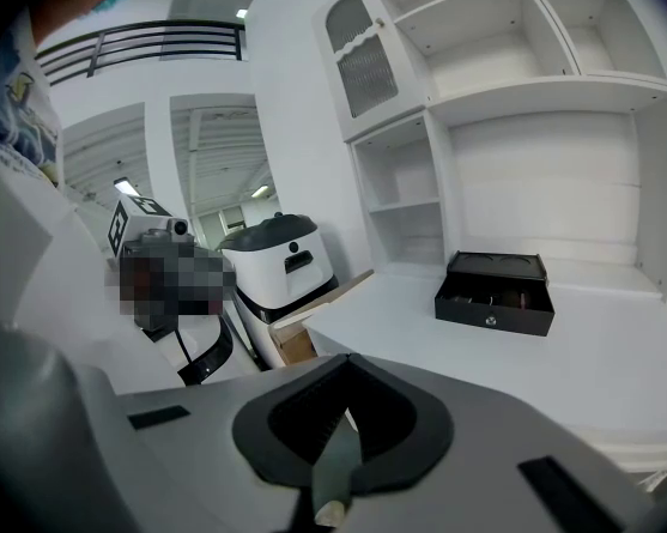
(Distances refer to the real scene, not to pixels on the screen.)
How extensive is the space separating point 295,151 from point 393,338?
1.344 metres

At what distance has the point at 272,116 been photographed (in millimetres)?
1218

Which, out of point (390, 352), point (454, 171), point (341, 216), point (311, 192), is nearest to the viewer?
point (390, 352)

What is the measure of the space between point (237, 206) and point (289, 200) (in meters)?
5.750

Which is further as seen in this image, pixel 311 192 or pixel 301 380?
pixel 311 192

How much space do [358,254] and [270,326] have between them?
66.5 cm

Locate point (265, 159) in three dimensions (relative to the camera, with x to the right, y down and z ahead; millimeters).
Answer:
(-1580, -2414, 3710)

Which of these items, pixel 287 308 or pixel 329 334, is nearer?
pixel 329 334

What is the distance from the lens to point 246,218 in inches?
239.72

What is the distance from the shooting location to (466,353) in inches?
9.97

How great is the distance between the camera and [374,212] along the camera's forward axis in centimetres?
64.6

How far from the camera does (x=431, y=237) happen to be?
2.320 ft

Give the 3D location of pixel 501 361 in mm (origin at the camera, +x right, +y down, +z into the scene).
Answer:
(276, 159, 209)

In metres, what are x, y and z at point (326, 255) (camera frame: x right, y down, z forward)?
(-0.043, -0.064, 1.072)

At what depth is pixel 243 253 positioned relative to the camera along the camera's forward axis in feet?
2.633

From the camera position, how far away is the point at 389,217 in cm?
71.7

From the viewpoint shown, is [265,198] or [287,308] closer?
[287,308]

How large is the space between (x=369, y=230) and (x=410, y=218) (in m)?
0.241

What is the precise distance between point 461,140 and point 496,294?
21.33 inches

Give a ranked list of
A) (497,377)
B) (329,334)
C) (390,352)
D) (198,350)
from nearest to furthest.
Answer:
1. (497,377)
2. (390,352)
3. (329,334)
4. (198,350)

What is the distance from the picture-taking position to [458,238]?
52.9cm

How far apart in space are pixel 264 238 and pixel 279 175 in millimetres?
927

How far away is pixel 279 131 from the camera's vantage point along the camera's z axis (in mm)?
1218
